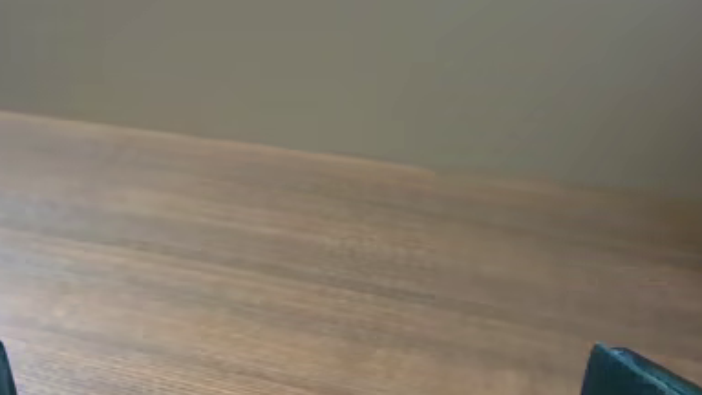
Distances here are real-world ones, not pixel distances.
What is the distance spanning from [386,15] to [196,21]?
19.6 cm

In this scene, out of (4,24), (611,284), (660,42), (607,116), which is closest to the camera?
(611,284)

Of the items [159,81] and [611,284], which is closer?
[611,284]

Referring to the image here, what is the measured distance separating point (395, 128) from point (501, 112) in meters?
0.106

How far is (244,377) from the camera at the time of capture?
352mm

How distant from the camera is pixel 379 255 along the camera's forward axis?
1.567 ft

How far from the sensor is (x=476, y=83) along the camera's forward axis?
0.579 metres

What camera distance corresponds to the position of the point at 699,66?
53.9 centimetres

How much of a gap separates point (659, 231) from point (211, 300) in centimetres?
39.1

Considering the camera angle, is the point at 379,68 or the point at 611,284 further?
the point at 379,68

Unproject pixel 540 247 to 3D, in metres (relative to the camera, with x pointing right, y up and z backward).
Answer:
(0.155, -0.040, -0.504)

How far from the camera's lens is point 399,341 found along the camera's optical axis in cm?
39.1

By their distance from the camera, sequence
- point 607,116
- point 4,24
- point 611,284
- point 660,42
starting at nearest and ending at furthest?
point 611,284, point 660,42, point 607,116, point 4,24

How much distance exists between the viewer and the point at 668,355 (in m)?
0.399

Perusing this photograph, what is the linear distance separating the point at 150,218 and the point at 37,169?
0.157 meters

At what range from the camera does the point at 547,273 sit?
47.2 centimetres

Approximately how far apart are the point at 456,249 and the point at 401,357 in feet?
0.454

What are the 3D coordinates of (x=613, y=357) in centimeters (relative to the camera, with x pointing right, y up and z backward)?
(3.9, -2.4, -9.3)

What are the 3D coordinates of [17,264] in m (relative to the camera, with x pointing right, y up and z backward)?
(-0.248, -0.050, -0.427)

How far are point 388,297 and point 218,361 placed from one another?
0.428 ft

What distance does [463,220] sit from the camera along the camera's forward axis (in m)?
0.535

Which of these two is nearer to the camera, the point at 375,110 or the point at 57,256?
the point at 57,256

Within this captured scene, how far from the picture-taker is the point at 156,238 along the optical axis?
47.1 centimetres
